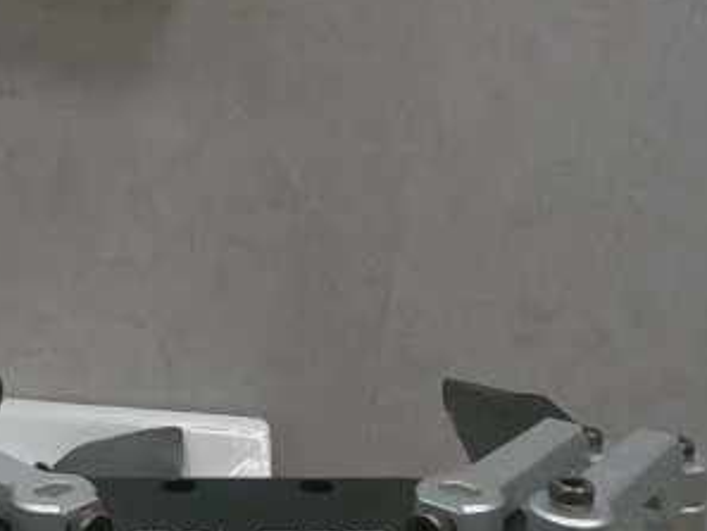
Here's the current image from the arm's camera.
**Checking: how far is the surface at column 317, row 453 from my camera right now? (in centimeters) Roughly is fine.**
72 centimeters, roughly.

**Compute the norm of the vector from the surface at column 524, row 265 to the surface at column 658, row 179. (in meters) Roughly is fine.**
0.11 meters

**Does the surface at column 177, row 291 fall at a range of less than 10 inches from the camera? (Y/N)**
N

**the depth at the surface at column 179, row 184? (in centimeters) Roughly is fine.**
Maybe 65 centimeters.

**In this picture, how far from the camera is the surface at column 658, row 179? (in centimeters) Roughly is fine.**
Maybe 72 centimeters.

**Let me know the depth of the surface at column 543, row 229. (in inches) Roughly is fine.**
28 inches from the camera.

